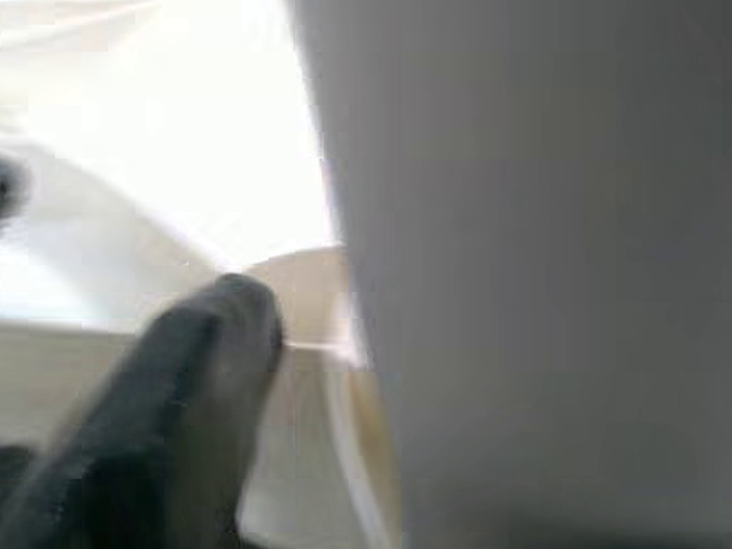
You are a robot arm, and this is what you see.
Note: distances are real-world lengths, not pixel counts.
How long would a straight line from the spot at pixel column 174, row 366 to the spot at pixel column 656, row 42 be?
56 millimetres
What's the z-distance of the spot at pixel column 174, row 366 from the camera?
72 millimetres
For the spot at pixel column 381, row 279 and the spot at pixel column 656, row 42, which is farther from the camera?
the spot at pixel column 381, row 279
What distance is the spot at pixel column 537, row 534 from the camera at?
67 millimetres
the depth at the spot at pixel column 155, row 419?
68 millimetres
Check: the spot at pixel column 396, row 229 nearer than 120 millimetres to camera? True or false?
true
